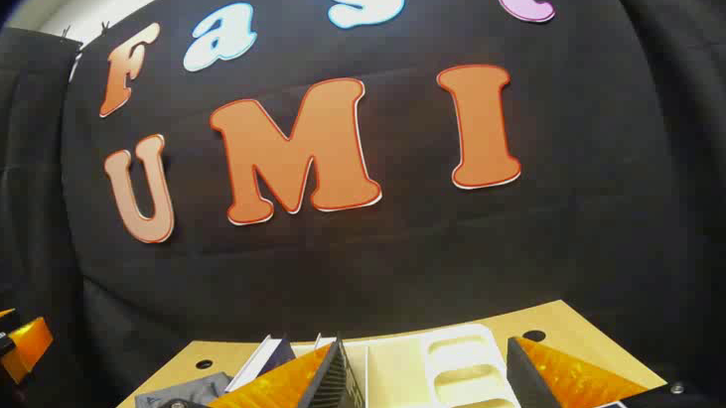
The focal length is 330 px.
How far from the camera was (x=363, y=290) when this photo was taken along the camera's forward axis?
0.734 metres

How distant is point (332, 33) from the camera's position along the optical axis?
1.986 feet

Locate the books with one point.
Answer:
(345, 402)

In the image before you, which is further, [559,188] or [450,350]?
[559,188]

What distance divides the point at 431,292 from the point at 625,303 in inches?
24.63

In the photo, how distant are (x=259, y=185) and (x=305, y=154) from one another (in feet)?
0.449

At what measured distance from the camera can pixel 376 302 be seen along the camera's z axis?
740 millimetres

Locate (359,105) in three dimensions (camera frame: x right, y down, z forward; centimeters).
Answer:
(-1.3, -22.9, 62.7)

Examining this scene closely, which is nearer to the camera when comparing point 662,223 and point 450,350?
point 450,350

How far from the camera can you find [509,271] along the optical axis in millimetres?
690

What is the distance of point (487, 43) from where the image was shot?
1.886 ft

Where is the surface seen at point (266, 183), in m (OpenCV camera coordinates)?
(-0.216, -0.053, 0.685)

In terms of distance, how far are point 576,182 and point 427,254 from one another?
407mm

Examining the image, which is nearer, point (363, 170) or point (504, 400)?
point (504, 400)

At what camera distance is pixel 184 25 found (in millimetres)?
653

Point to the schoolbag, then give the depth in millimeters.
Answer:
(181, 394), 537 millimeters

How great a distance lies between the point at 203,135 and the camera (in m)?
0.677

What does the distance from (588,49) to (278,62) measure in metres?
0.739

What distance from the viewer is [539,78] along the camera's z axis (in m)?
0.577
